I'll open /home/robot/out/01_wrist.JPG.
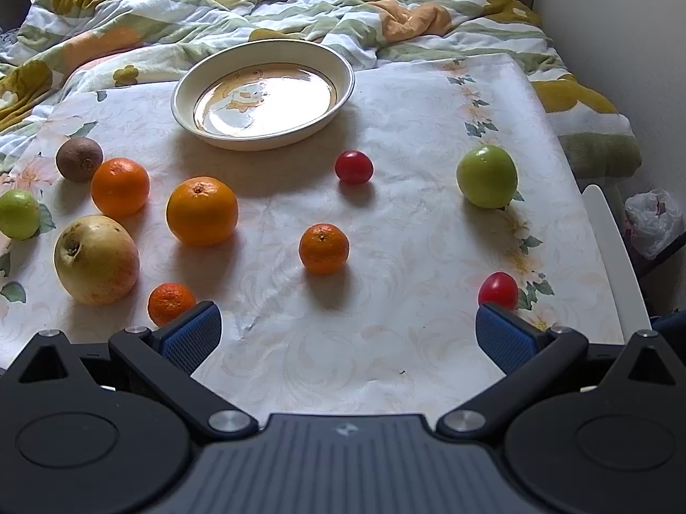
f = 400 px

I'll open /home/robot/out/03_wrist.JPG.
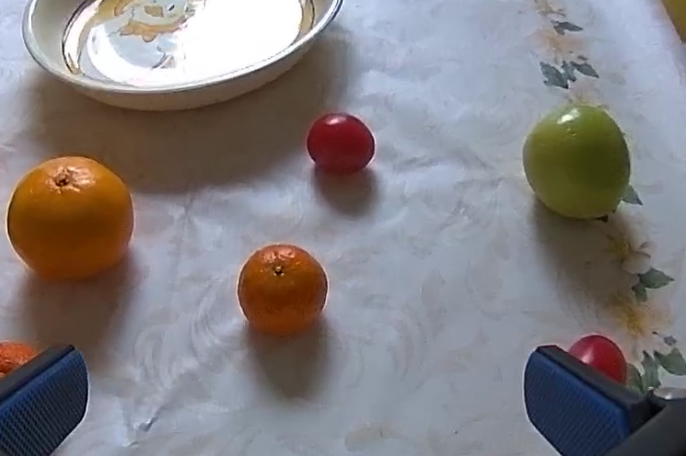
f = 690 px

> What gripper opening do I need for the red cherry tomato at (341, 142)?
1.3 inches
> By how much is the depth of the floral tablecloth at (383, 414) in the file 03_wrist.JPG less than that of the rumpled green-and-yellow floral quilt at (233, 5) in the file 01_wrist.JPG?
29.6 inches
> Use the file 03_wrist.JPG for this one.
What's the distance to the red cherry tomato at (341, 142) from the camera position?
13.0 inches
